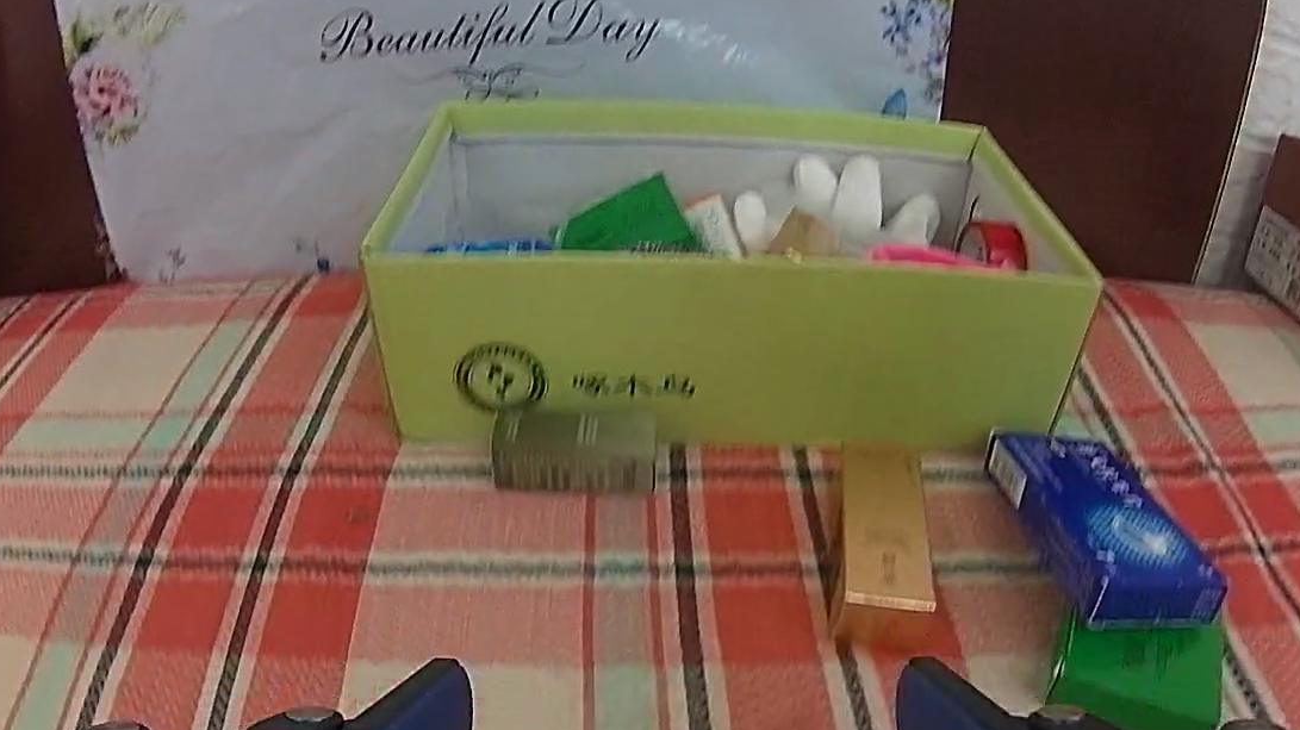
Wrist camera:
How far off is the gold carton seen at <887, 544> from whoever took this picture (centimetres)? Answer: 28.7 cm.
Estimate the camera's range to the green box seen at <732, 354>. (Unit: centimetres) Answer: 32.4 cm.
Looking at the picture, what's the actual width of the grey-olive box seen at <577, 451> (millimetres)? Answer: 30 mm.
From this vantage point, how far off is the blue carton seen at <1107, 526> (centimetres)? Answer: 28.4 cm.
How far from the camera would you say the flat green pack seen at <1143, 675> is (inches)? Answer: 10.0 in.
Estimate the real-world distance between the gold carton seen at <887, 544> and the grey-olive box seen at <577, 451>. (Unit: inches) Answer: 4.5 in.
